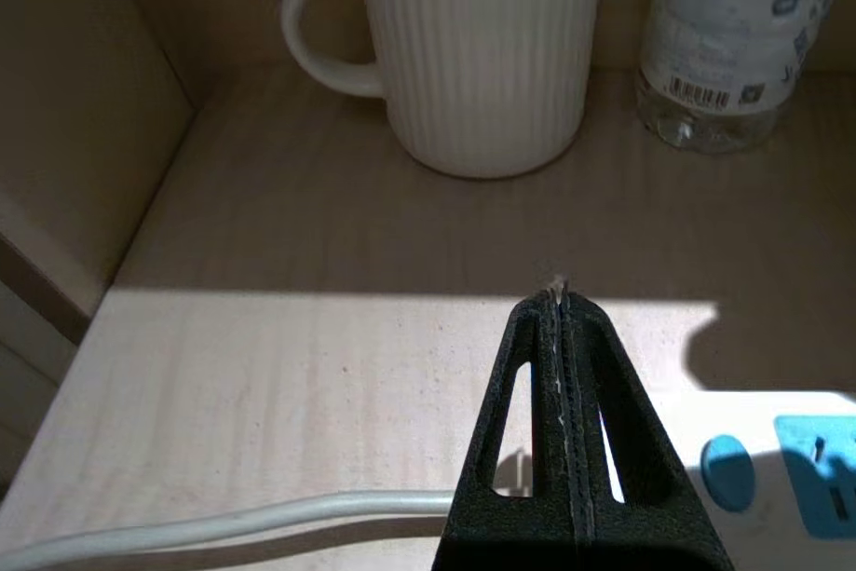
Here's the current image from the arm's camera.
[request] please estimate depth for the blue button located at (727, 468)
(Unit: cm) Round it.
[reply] It's roughly 19 centimetres from the lens.
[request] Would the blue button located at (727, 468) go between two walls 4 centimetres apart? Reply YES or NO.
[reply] YES
